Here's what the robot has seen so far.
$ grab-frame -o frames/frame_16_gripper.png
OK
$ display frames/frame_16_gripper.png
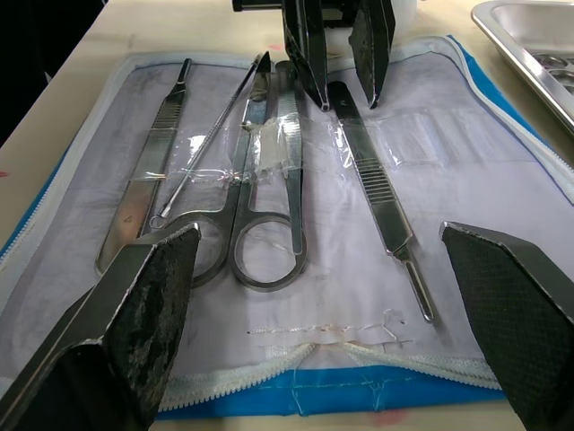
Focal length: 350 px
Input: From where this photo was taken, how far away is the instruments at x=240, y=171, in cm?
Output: 11.7 cm
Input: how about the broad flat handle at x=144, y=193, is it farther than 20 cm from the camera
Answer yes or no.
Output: No
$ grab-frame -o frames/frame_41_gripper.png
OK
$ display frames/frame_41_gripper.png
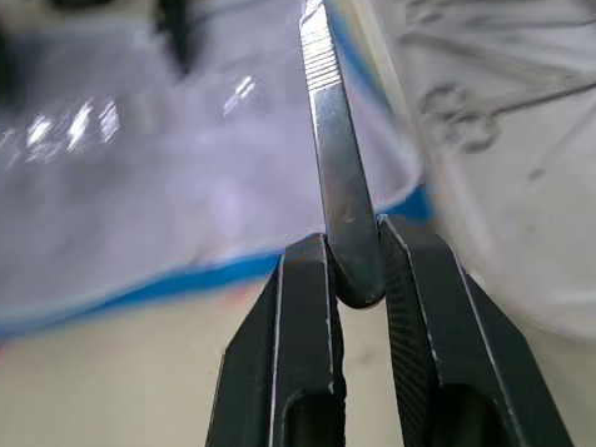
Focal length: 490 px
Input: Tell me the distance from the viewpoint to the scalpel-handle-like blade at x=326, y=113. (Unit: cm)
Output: 11.8 cm
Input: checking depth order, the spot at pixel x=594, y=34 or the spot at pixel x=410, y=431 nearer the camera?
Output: The spot at pixel x=410, y=431
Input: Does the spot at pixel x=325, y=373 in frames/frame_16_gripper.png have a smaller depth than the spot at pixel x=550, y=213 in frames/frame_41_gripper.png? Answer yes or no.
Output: Yes
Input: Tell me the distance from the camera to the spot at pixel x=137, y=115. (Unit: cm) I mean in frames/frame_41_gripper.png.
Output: 23.2 cm
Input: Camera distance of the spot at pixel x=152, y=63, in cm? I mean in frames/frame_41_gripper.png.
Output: 25.2 cm
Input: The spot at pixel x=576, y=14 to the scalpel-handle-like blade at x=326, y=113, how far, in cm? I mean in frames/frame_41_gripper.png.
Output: 26.5 cm
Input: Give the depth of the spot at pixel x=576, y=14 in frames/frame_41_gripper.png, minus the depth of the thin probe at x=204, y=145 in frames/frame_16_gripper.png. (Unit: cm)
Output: 17.2 cm
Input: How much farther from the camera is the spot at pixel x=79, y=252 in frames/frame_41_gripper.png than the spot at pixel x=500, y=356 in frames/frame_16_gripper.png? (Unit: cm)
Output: 11.9 cm
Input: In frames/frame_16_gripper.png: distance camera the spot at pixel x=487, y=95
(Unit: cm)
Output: 14.4 cm
